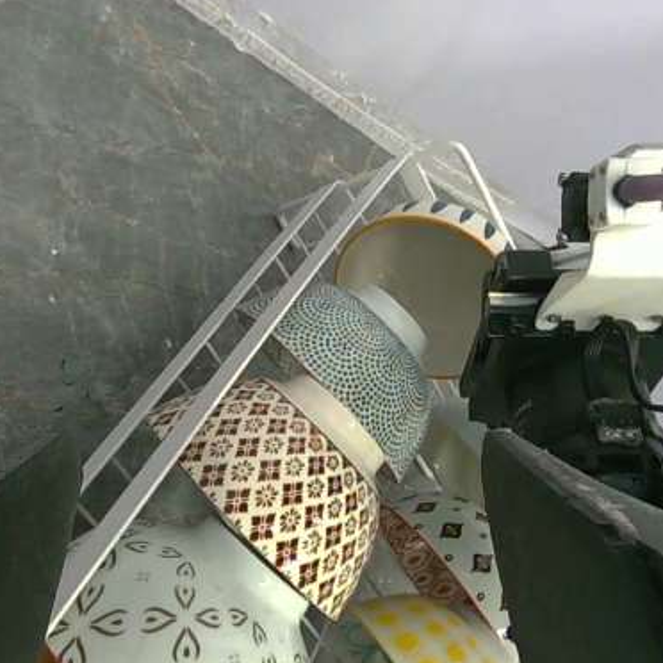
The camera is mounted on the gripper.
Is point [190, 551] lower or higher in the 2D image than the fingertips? lower
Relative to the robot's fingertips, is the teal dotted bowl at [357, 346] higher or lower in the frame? higher
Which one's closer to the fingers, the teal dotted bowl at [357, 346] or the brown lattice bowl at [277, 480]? the brown lattice bowl
